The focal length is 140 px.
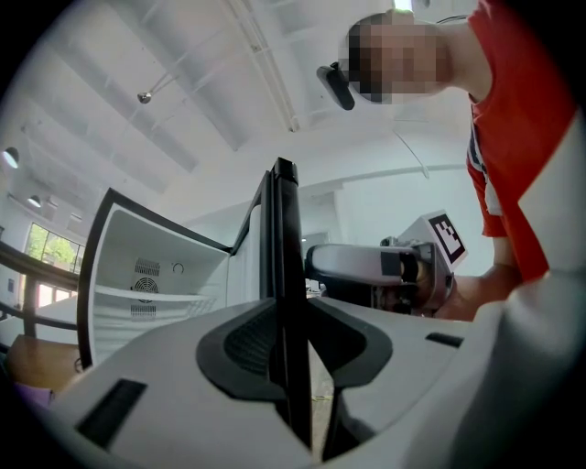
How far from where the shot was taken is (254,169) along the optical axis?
2043 mm

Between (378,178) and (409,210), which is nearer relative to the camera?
(409,210)

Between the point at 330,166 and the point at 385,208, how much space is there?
838mm

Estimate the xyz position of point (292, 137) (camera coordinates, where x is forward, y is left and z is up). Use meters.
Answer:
(2.067, -0.002, 1.601)

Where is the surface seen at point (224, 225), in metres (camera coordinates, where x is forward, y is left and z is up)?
(3.938, 2.045, 0.207)

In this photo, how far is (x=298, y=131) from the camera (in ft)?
6.865

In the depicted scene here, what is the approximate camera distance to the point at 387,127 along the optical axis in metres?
1.611

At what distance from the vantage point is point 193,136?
217.5 cm

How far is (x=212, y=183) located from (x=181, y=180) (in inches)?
62.99

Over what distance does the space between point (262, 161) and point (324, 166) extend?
1023mm

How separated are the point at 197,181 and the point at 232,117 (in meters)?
1.510

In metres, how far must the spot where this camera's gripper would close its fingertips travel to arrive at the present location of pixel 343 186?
1.672

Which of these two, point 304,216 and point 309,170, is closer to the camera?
point 309,170

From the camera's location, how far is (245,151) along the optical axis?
233.6 centimetres

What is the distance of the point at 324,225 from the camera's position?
362.5 centimetres

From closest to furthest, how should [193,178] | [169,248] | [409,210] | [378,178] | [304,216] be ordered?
1. [169,248]
2. [409,210]
3. [378,178]
4. [193,178]
5. [304,216]

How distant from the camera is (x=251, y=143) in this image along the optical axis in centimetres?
239.3

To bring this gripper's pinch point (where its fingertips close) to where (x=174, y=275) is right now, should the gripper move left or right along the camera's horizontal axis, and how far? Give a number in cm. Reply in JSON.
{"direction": "left", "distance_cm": 46.2}

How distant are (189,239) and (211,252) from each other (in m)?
0.110

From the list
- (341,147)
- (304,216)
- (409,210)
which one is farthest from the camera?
(304,216)

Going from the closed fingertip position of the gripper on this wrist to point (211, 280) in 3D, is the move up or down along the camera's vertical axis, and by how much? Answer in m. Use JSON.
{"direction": "down", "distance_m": 0.128}

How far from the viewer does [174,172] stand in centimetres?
286.4

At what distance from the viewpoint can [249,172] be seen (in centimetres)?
205.6

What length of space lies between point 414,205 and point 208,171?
11.628 feet

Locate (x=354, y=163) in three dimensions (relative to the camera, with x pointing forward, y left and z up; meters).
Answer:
(1.552, -0.786, 0.873)

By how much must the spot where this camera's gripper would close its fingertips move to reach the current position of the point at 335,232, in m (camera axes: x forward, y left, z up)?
(3.336, -1.095, 0.064)
